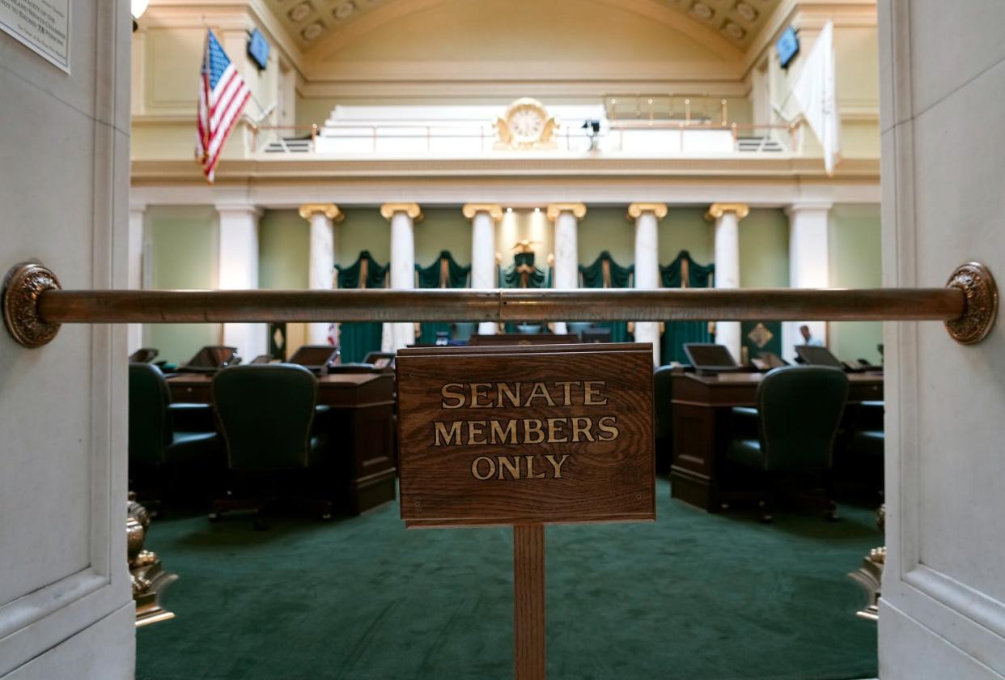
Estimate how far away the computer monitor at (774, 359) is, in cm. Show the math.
Edges: (759, 352), (788, 365)
True size ~ 38.4 cm
Apparent size = sqrt((788 - 759)**2 + (365 - 352)**2) = 32 px
Focal length ~ 620 px
Distance from the camera = focal length * true size / apparent size = 620 * 38.4 / 32 = 744.0 cm
